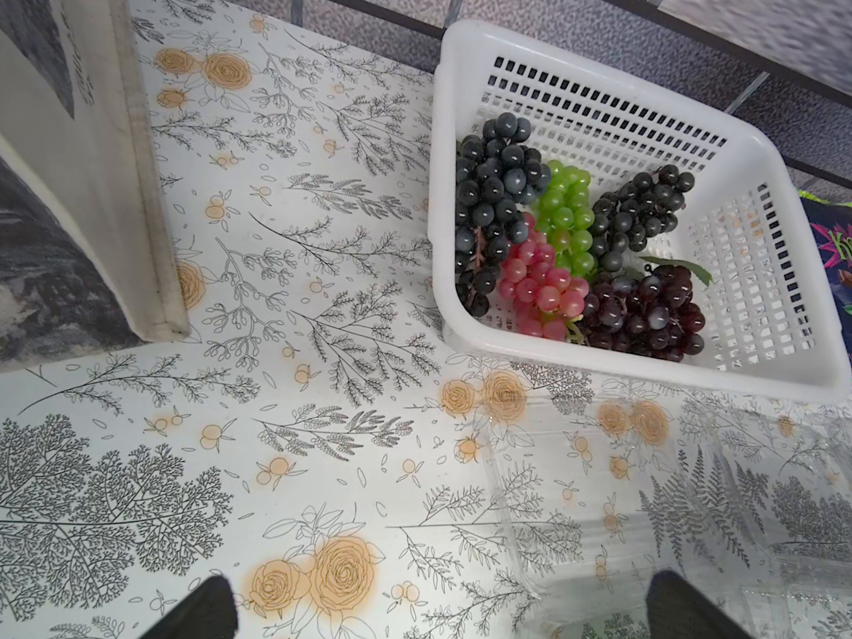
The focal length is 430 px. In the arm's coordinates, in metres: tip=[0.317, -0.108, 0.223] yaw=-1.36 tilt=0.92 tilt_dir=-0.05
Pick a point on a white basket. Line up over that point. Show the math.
White basket: pixel (612, 122)
Spot straight below the gripper: (334, 561)
Offset right in the image: about 0.218 m
Offset up in the image: about 0.351 m
Image right, in the arm's axes = (cos(yaw), sin(yaw)) = (cos(-1.36), sin(-1.36)) = (0.209, -0.978)
Image up, in the arm's axes = (-sin(yaw), cos(yaw)) = (0.978, 0.209)
Move = offset right * image right + offset up * image up = 0.218 * (0.209, -0.978) + 0.351 * (0.978, 0.209) = (0.389, -0.140) m
New position = tip + move = (0.317, -0.108) + (0.389, -0.140) = (0.706, -0.248) m
Length of the move = sqrt(0.389^2 + (-0.140)^2) = 0.413 m
Already lined up (within 0.02 m)? 0.413 >= 0.02, so no
